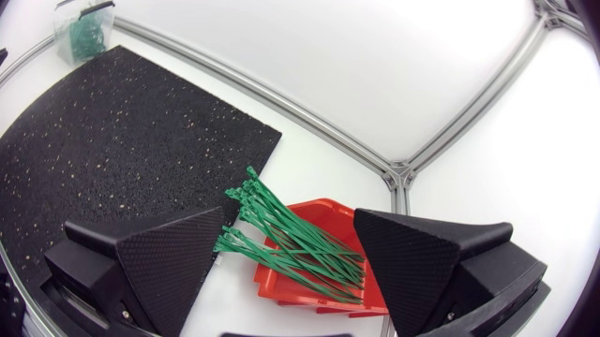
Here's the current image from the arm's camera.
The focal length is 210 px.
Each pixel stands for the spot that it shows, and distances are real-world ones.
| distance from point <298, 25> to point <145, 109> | 389 mm. |
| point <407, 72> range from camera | 423 mm. |
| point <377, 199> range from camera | 520 mm. |
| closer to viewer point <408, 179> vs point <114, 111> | Point <114, 111>. |
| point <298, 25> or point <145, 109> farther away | Point <298, 25>. |
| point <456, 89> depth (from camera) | 393 mm. |
